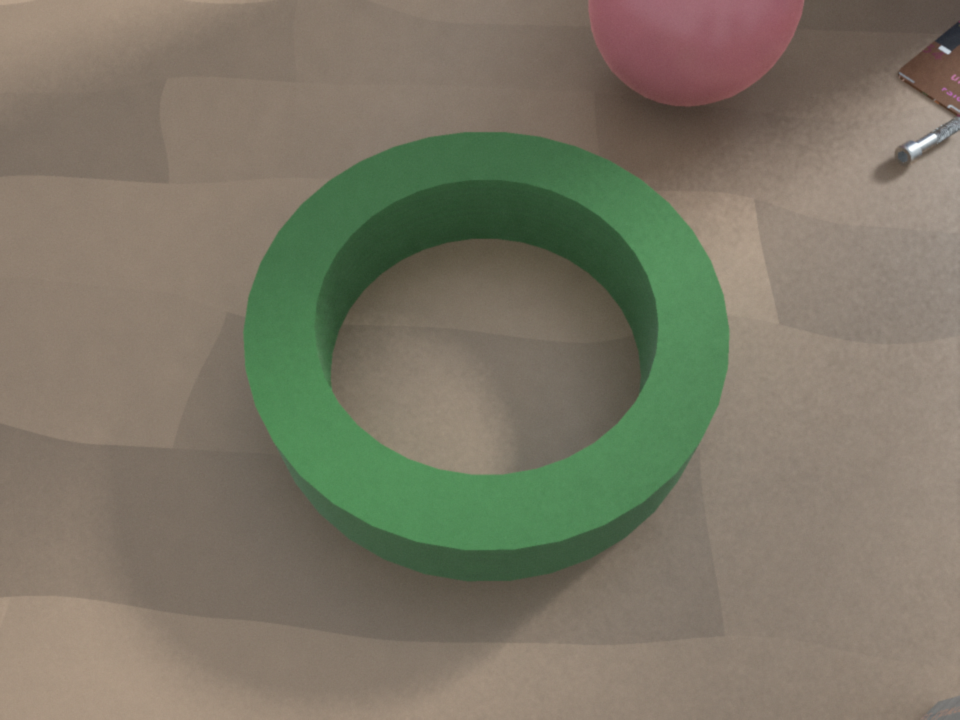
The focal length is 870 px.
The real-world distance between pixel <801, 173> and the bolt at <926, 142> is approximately 3.5 cm.
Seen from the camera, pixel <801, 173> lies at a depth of 24.3 cm.
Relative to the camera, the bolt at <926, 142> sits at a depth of 24.1 cm.
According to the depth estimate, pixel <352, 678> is 17.9 cm from the camera.
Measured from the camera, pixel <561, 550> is 17.5 cm away.
